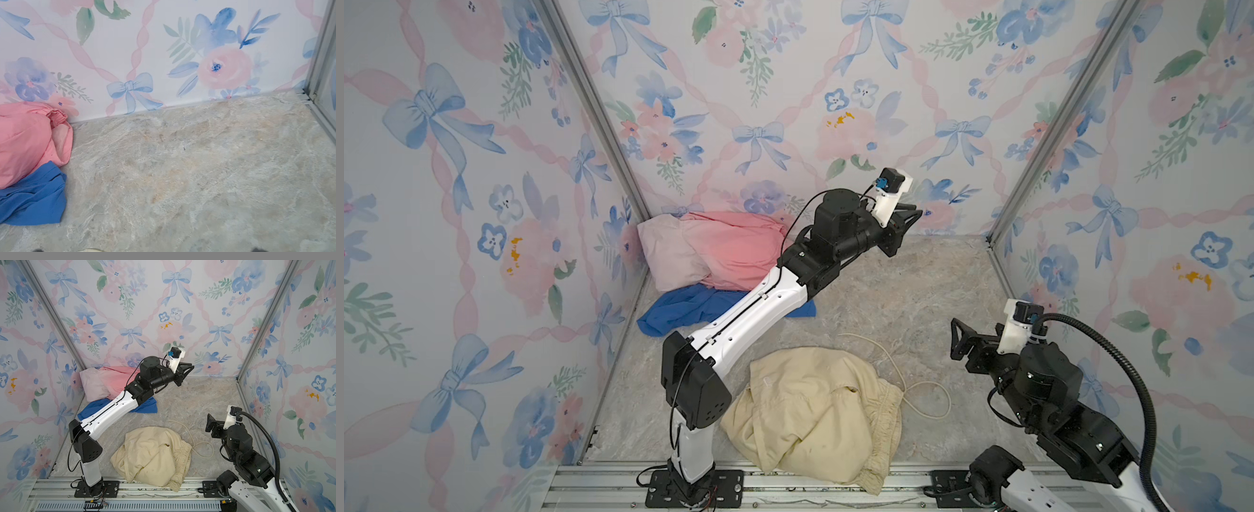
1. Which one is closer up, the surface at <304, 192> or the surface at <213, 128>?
the surface at <304, 192>
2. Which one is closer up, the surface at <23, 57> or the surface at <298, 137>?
the surface at <298, 137>
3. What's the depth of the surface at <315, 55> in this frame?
about 23.4in
